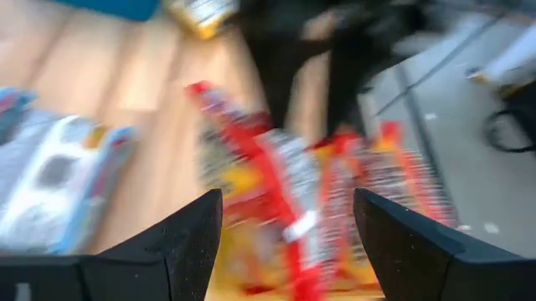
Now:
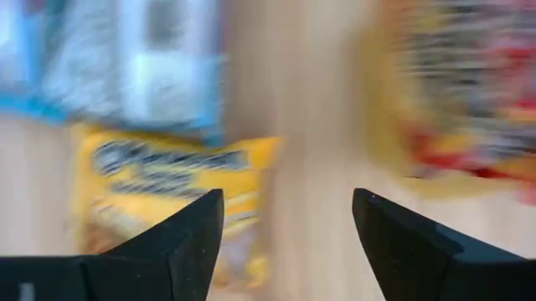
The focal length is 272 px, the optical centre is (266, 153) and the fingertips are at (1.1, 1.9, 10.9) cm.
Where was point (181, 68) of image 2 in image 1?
[55, 202]
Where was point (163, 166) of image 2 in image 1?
out of view
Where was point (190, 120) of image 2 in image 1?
[49, 245]
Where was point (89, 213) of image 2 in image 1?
out of view
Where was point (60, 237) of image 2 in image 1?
out of view
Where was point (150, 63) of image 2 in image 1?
[30, 197]
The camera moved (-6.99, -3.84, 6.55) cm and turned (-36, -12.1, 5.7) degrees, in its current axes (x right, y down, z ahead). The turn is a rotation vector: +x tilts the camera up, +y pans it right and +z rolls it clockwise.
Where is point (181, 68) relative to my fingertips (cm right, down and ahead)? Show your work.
In image 1: (55, 202)
Lens distortion: small
With the camera's turn undone = (55, 202) rotated by (36, 12.1, -5.7) degrees = (123, 45)
Shift in x = 123 - 181 = -58 px
Pixels from centre = 123 - 266 = -143 px
Depth = (focal length * move right - pixels from centre * move ahead) / shift = (272 * (-6.99) - (-143) * 6.55) / (-58) = (-1901.28 - (-936.65)) / (-58) = -964.63 / (-58) = 16.6 cm
Right of the camera = (x - centre x) * depth / focal length = (181 - 266) * 16.6 / 272 = -5.2 cm
Down from the camera = (y - centre y) * depth / focal length = (68 - 153) * 16.6 / 272 = -5.2 cm
Offset = (right, down, depth) - fingertips = (-5.2, -5.2, 16.6) - (1.1, 1.9, 10.9) = (-6.3, -7.1, 5.7) cm
Would the fingertips close on that exact spot? no
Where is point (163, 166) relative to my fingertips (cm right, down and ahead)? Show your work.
In image 1: out of view, so can't triangulate
Depth: about 17.0 cm
Right of the camera = (x - centre x) * depth / focal length = (163 - 266) * 17.0 / 272 = -6.4 cm
Down from the camera = (y - centre y) * depth / focal length = (166 - 153) * 17.0 / 272 = 0.8 cm
Offset = (right, down, depth) - fingertips = (-6.4, 0.8, 17.0) - (1.1, 1.9, 10.9) = (-7.5, -1.1, 6.1) cm
Would the fingertips close on that exact spot? no
